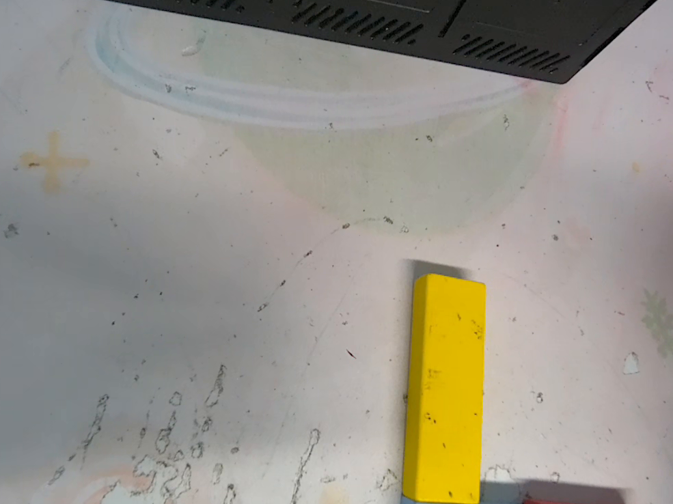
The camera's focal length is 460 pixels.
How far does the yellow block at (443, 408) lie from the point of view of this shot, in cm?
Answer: Depth: 19.4 centimeters.
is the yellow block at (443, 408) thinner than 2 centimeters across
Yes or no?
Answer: No.
